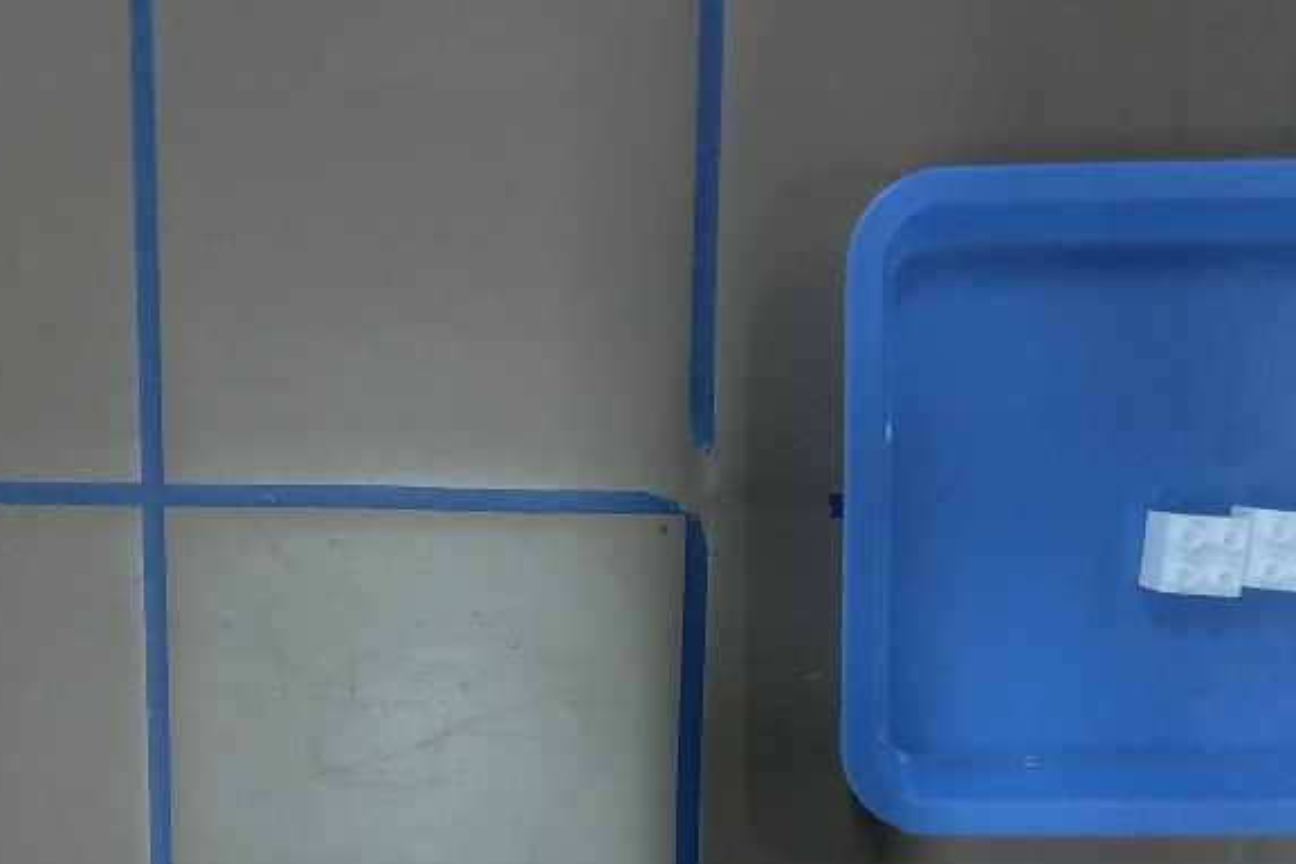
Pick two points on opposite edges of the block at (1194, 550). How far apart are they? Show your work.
Physical size ~ 3.1 cm
Edges: (1192, 592), (1197, 516)
Size in pixels = sqrt((1197 - 1192)**2 + (592 - 516)**2) = 76 px
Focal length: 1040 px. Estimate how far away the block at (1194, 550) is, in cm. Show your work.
Distance = focal length * physical size / size in pixels = 1040 * 3.1 / 76 = 42.4 cm
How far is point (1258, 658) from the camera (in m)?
0.440
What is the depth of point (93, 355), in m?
0.457
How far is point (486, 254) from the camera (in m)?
0.443
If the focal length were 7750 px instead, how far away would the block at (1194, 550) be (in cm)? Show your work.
Distance = focal length * physical size / size in pixels = 7750 * 3.1 / 76 = 316.1 cm
